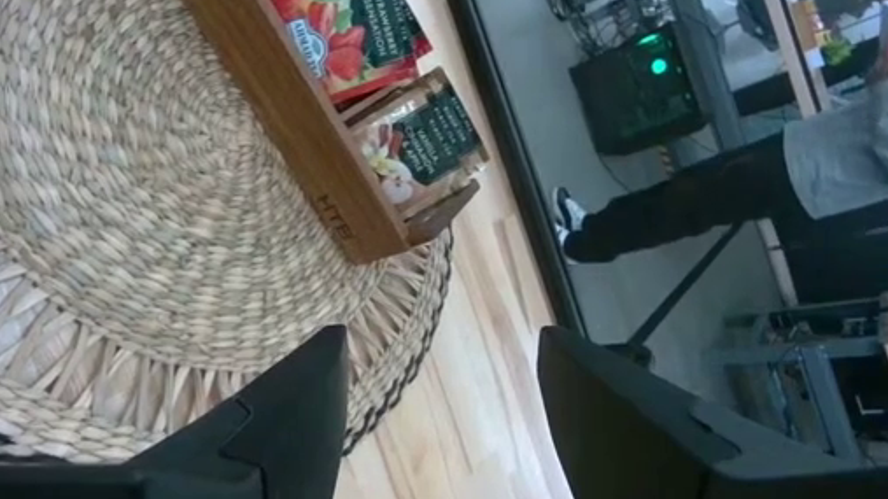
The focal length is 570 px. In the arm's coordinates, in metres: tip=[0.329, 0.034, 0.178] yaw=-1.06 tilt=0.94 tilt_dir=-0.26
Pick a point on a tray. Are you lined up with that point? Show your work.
Tray: at (286, 104)
Going straight down, the gripper lands at: (104, 370)
Gap right in the image ≈ 0.070 m
Gap up in the image ≈ 0.146 m
Image right, in the arm's axes = (cos(yaw), sin(yaw)) = (cos(-1.06), sin(-1.06)) = (0.489, -0.872)
Image up, in the arm's axes = (-sin(yaw), cos(yaw)) = (0.872, 0.489)
Move = gap right × image right + gap up × image up = 0.070 × (0.489, -0.872) + 0.146 × (0.872, 0.489) = (0.162, 0.010) m
Target = tip + move = (0.329, 0.034) + (0.162, 0.010) = (0.491, 0.044) m
Length of the move = √(0.162² + 0.010²) = 0.162 m
Lined up (within 0.02 m)? 0.162 ≥ 0.02, so no
